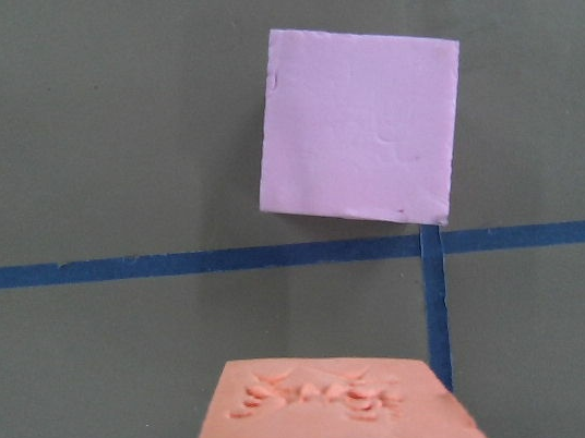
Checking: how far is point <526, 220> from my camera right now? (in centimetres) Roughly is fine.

Close to 22 centimetres.

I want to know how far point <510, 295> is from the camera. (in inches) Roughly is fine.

I'd say 9 inches.

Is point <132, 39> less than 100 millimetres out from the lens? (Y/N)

N.

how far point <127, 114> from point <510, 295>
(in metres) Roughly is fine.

I'd say 0.19 metres.

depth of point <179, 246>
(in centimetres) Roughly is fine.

It's roughly 23 centimetres from the lens.

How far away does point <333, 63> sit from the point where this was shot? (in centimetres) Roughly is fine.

Depth: 17 centimetres.

